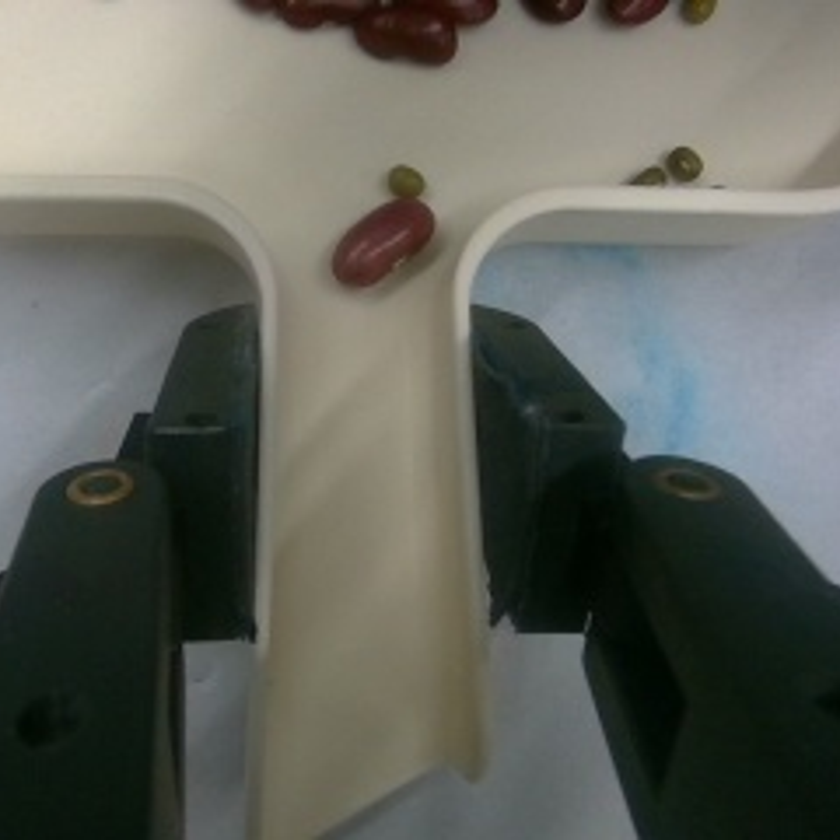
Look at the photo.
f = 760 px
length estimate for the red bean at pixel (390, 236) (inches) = 0.6
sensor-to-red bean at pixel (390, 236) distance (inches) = 4.1
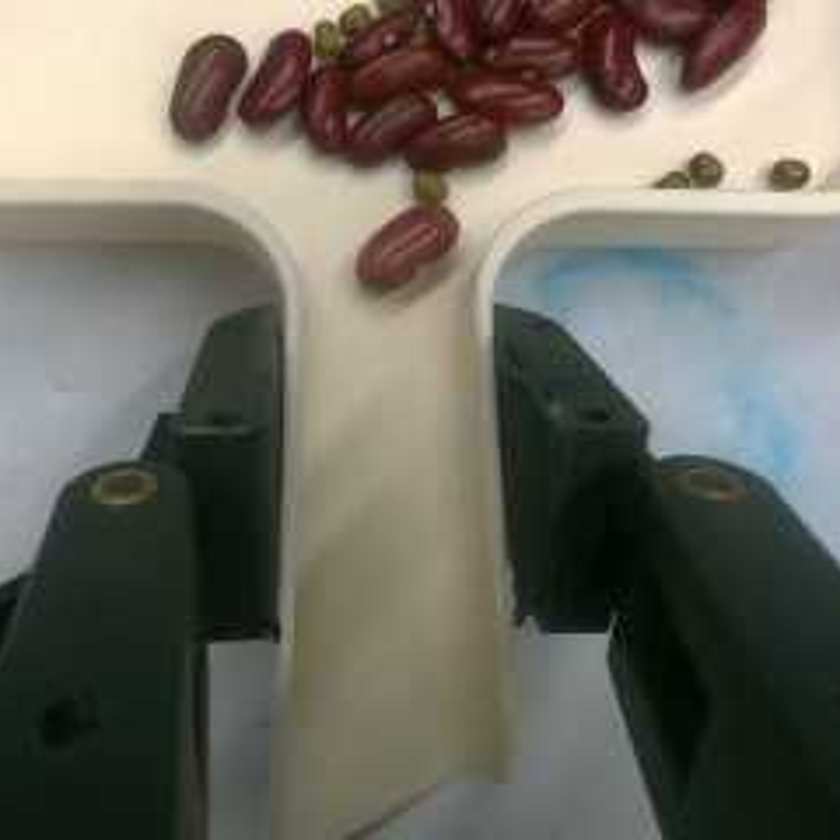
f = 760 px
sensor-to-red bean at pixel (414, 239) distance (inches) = 4.0
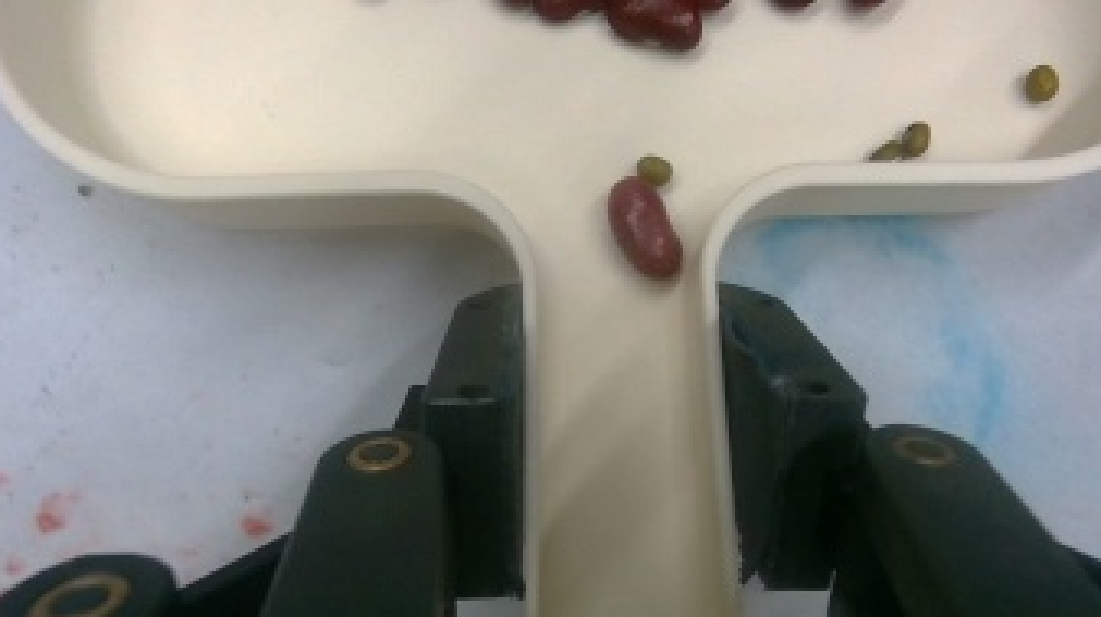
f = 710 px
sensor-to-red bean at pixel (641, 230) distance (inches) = 3.9
